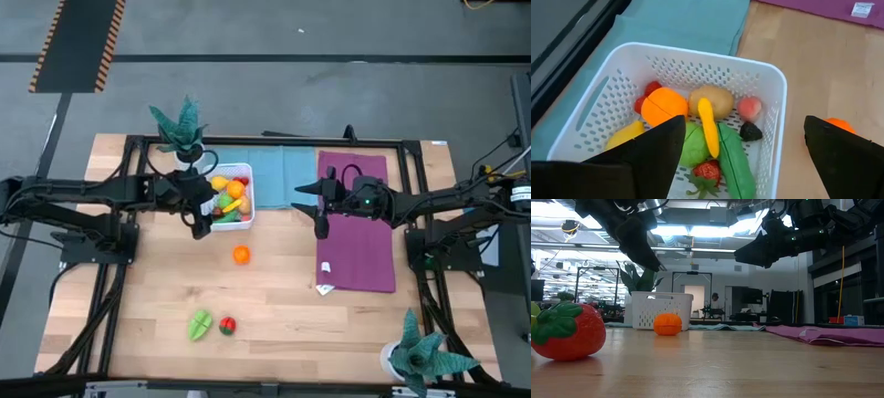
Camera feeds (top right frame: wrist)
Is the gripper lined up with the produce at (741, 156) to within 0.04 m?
No.
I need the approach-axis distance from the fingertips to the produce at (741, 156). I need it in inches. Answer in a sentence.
The axial distance from the jaws to the produce at (741, 156) is 3.2 in.
